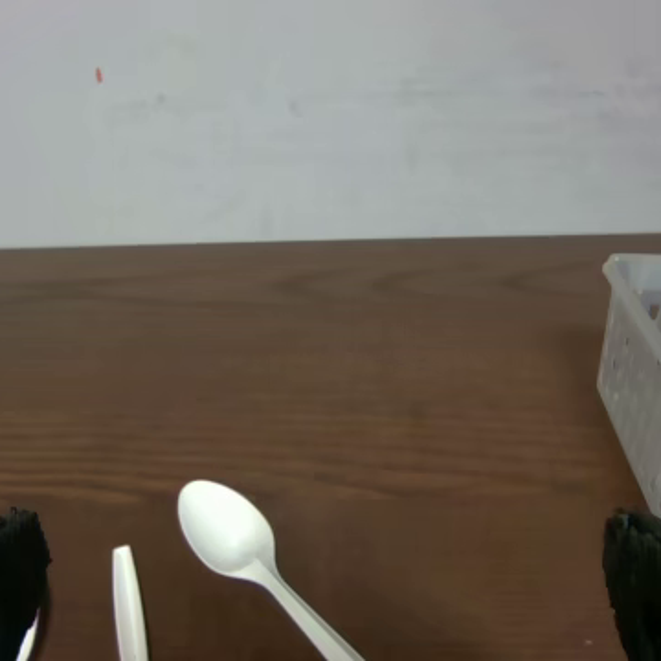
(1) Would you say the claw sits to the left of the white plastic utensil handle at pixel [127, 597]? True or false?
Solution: false
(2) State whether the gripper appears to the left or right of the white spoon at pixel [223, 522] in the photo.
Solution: right
